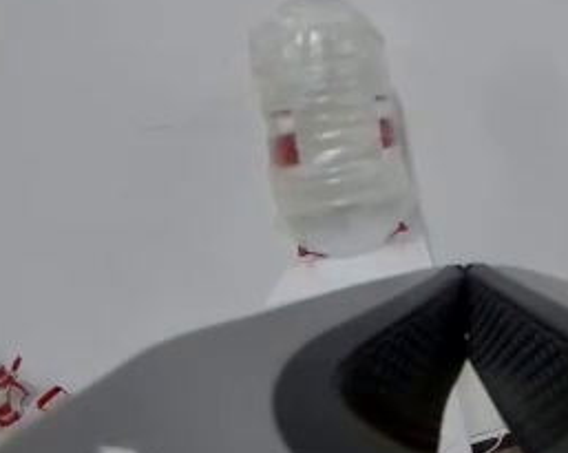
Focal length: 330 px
Operator: How far from the camera would you say pixel (416, 34) is? Give it in inches.
Robot: About 26.4 inches.
Operator: How far back from the lens is pixel (562, 248)? Give it in inches.
Robot: 27.7 inches.
Operator: Which has the larger distance to the camera, pixel (562, 226) or pixel (222, 306)?
Robot: It's pixel (222, 306).
Operator: More than 58 inches between the camera and pixel (180, 74)?
Robot: nope
